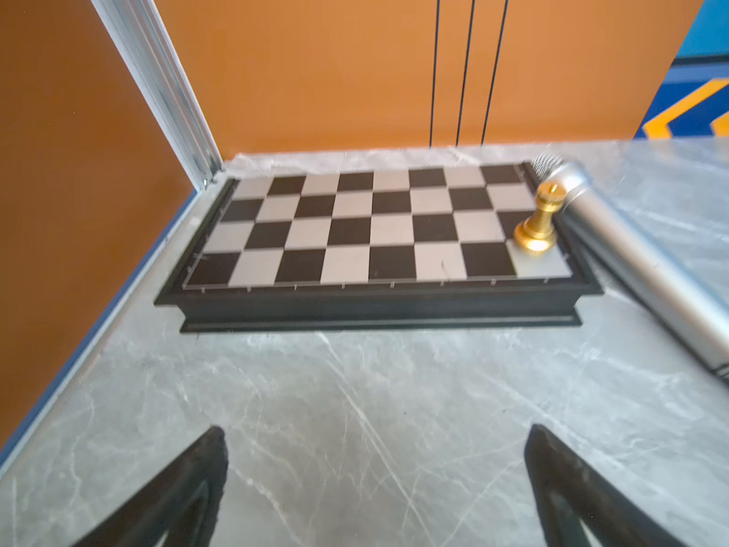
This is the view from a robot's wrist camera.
> Is the chessboard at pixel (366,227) within a radius of 7.7 cm around the gripper fingertips? (Y/N)
N
